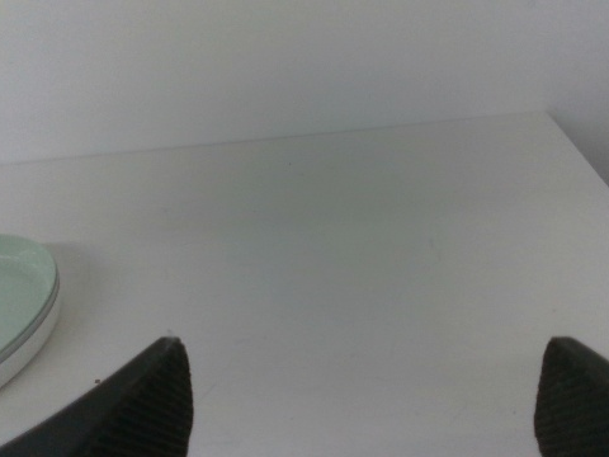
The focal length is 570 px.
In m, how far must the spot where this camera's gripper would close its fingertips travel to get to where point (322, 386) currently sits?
0.207

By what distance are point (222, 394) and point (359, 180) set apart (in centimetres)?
26.2

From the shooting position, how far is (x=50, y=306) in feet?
1.262

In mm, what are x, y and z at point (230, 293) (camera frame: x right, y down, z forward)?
(-51, 45, 400)

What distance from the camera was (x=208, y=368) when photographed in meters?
0.341

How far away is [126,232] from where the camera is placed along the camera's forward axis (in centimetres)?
49.4

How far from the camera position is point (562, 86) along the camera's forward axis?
0.592 meters

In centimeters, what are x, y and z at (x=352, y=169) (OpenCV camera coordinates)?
(4.6, -5.7, 54.9)

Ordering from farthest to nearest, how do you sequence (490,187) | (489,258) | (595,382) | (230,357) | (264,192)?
(264,192) > (490,187) > (489,258) > (230,357) > (595,382)

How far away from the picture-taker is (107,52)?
58.9cm

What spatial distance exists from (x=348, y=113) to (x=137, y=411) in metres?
0.550

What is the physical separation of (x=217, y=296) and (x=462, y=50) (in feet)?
1.187

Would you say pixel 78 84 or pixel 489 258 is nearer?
pixel 489 258

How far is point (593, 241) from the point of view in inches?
15.91

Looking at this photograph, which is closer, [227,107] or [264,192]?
[264,192]

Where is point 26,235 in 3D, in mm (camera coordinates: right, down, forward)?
(-243, 6, 513)

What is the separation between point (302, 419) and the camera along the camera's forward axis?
0.300 meters

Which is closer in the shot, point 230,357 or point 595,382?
point 595,382

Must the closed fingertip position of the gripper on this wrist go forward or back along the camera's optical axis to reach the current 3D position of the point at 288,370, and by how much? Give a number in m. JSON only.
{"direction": "forward", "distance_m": 0.214}

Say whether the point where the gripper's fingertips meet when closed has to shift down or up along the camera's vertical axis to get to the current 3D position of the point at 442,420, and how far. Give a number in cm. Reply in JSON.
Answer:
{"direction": "down", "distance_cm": 6.5}

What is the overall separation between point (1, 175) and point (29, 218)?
0.131m

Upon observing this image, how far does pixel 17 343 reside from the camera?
0.352 m

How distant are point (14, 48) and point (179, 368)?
585 mm

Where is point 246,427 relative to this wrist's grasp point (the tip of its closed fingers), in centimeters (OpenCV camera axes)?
(-4.2, 7.1, 18.1)

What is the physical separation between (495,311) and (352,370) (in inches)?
3.94

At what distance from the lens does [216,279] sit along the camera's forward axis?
417 mm

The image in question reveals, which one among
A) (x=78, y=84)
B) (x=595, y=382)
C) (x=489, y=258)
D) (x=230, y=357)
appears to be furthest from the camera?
(x=78, y=84)
